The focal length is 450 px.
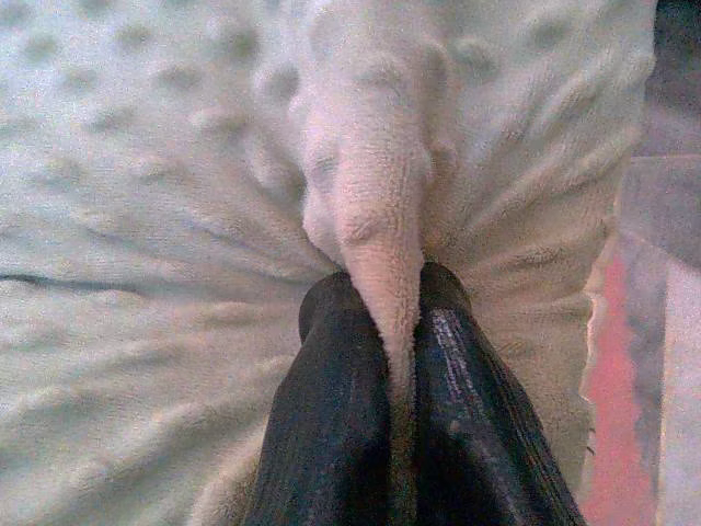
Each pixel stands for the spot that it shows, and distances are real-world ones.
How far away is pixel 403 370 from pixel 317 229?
0.036 m

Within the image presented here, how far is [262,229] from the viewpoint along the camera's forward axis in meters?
0.101

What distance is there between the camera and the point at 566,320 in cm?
10.4

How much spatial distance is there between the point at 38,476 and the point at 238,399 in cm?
3.9

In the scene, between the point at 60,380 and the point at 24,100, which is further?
the point at 24,100

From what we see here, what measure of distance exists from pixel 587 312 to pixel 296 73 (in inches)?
3.42

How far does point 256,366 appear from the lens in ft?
0.315

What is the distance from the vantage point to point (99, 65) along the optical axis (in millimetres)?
109

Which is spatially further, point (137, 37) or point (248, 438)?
point (137, 37)

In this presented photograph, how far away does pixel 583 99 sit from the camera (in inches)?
4.03

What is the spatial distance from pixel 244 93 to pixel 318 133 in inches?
1.26

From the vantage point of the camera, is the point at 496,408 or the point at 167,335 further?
the point at 167,335

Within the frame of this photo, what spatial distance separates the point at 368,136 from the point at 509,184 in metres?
0.044

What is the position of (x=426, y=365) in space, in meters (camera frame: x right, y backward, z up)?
(0.010, -0.063, -0.015)

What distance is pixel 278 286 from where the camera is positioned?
0.338 ft

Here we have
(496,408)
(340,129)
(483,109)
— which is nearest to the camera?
(496,408)

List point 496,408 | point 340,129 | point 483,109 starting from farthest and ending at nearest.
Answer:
point 483,109 → point 340,129 → point 496,408

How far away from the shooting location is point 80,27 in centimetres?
11.2

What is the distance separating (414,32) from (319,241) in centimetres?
4.6

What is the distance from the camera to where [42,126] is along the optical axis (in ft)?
0.357

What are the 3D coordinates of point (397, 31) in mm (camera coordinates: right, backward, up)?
(9, -85, 45)

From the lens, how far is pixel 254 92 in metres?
0.104

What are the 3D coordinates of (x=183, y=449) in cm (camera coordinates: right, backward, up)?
(-3.3, -8.6, -3.6)
